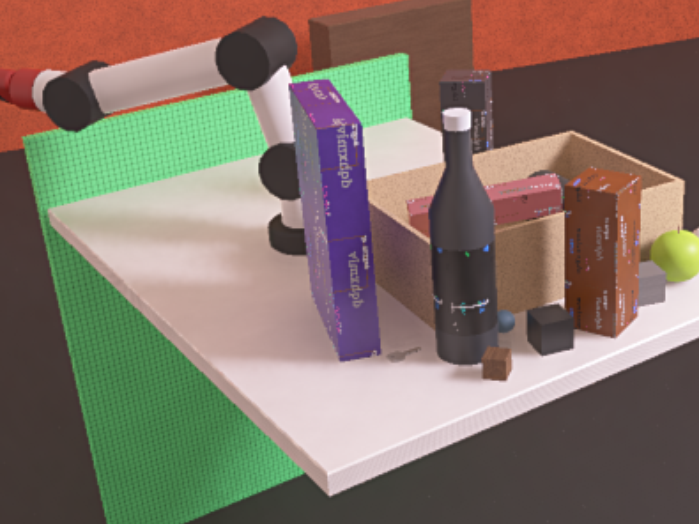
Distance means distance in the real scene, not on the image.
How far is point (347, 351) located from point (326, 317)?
0.076m

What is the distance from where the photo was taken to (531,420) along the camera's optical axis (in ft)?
8.221

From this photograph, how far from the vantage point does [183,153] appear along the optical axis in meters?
2.034

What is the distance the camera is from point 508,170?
5.586 ft

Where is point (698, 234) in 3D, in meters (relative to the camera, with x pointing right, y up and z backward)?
(0.482, 0.039, -1.563)

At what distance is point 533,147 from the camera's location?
5.601 ft

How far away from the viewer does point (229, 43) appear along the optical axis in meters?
1.595

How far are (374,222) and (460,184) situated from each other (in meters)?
0.274

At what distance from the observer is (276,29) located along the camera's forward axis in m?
1.625

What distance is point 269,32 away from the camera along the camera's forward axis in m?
1.608

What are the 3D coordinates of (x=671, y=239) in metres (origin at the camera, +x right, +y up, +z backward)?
(0.422, 0.030, -1.486)

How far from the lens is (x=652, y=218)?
1517 millimetres

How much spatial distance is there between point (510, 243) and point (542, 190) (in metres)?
0.167

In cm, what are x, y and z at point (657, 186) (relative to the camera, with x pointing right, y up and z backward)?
(40.9, 10.1, -150.7)

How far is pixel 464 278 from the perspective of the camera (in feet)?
4.318
